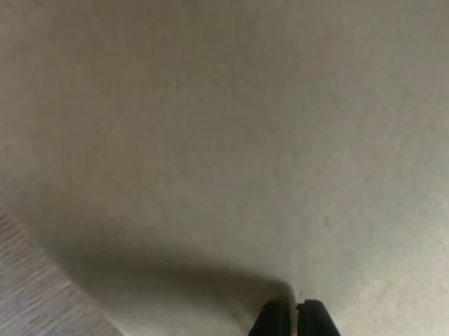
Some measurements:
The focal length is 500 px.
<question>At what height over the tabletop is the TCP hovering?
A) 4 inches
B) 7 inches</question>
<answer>A</answer>
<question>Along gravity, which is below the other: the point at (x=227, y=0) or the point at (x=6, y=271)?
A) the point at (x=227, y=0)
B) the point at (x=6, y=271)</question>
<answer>B</answer>
